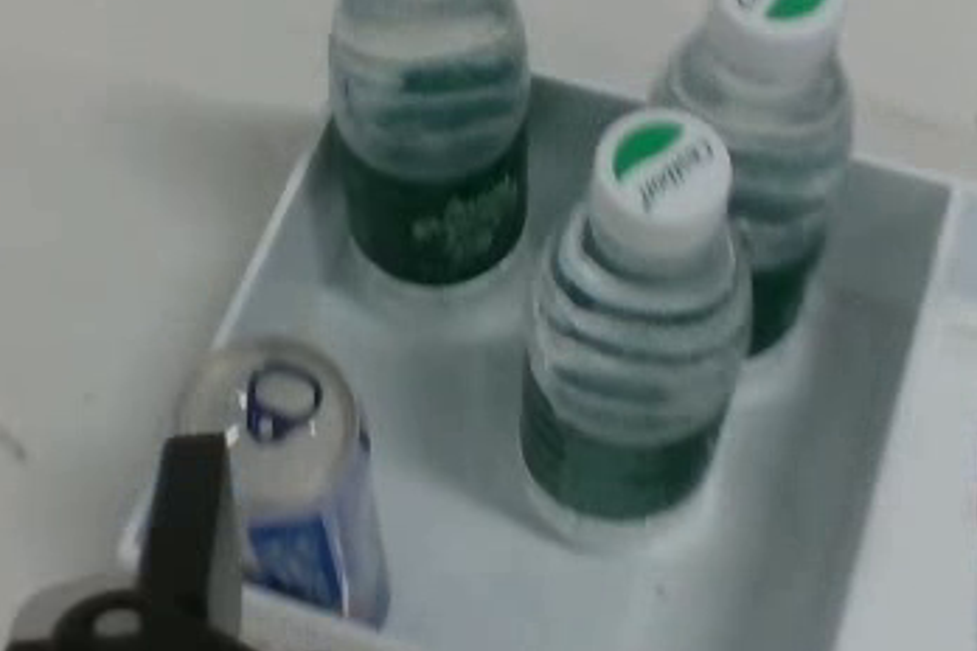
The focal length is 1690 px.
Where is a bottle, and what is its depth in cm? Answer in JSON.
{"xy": [428, 32], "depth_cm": 46.4}
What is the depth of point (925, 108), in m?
0.627
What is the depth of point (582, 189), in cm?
59.0
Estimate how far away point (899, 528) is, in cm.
46.5
